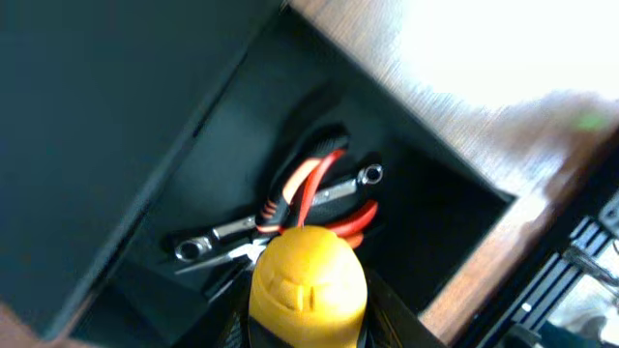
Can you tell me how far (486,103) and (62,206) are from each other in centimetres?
30.2

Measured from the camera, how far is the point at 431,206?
246 millimetres

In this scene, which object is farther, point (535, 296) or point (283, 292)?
point (535, 296)

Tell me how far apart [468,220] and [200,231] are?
0.191 m

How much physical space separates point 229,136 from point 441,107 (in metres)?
0.171

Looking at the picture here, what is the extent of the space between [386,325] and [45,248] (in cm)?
16.3

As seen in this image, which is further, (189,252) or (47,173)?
(189,252)

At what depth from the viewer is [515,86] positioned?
10.58 inches

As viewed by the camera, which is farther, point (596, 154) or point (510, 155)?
point (596, 154)

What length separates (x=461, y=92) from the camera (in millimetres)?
257

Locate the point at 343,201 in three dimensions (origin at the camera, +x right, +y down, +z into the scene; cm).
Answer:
(2.7, 2.1, 25.4)

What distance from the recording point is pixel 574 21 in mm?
264

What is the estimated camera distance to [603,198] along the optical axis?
305mm

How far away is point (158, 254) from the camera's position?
23.2 centimetres

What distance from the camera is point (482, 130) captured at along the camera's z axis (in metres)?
0.273

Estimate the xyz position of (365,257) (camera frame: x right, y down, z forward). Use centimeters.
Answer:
(4.7, 7.2, 27.2)

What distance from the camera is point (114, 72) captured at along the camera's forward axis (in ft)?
0.459

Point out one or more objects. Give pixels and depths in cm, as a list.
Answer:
- silver wrench (218,232): 23.2 cm
